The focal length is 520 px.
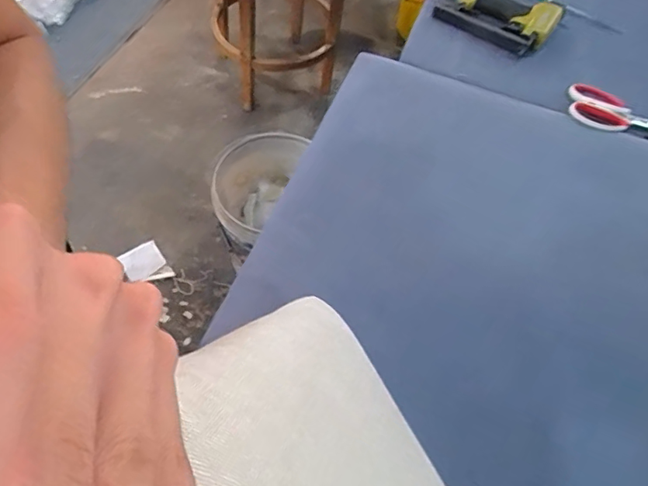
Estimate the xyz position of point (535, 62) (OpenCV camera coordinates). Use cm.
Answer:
(35.4, -30.6, 87.8)

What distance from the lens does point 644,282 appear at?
668mm

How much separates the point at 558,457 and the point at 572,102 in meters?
0.53

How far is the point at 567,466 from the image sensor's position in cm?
55.5

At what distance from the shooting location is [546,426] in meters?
0.57

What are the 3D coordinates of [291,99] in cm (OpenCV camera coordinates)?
(-12.4, -53.7, 189.1)

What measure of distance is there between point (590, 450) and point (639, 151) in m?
0.45

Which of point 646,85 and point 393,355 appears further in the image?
point 646,85

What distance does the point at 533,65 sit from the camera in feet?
2.87

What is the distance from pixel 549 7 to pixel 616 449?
0.68 m

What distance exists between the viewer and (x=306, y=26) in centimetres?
195.3

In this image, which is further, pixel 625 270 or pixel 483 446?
pixel 625 270

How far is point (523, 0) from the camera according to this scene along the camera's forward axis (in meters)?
0.94

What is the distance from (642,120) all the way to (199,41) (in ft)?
5.46

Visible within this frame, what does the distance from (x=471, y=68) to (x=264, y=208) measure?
0.72 m

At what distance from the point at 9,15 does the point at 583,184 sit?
2.279 ft

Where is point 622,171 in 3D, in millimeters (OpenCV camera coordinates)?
(415, -103, 746)

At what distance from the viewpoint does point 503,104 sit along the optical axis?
817 millimetres

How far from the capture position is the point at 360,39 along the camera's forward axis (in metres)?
2.00

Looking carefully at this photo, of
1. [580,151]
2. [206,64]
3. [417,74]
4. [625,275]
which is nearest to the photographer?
[625,275]

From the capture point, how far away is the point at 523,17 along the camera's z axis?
2.926 feet

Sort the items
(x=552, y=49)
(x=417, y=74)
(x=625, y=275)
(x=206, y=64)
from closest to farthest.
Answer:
1. (x=625, y=275)
2. (x=417, y=74)
3. (x=552, y=49)
4. (x=206, y=64)

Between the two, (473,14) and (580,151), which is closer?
(580,151)
